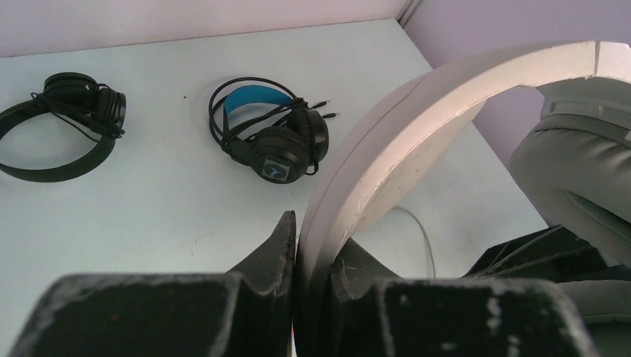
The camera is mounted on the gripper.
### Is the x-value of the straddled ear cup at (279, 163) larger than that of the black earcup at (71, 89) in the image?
Yes.

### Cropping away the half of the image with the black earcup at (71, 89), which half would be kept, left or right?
Right.

